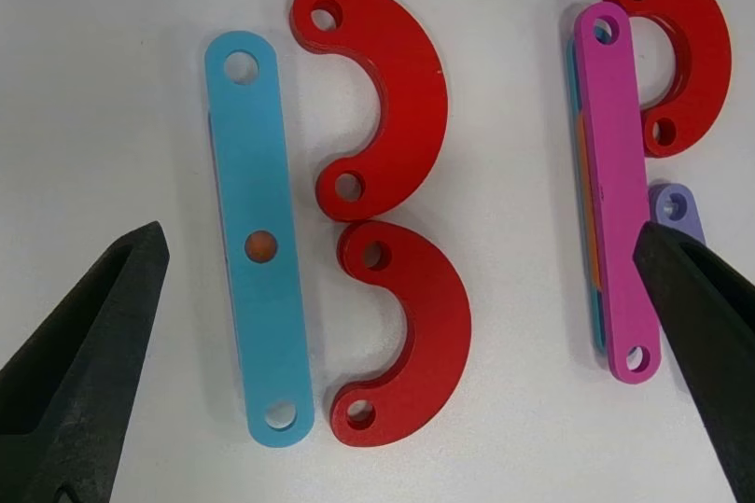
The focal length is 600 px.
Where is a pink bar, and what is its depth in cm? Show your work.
Pixel: (603, 58)
Endpoints: (599, 3), (638, 382)
Size in pixels = √((638 − 599)² + (382 − 3)²) = 381 px
Physical size ≈ 13.0 cm
Depth = focal length × physical size ÷ size in pixels = 600 × 13.0 ÷ 381 = 20.5 cm
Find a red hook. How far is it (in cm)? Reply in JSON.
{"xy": [375, 34], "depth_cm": 18.2}
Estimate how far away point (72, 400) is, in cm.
7.8
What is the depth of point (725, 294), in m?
0.095
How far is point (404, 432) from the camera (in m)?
0.194
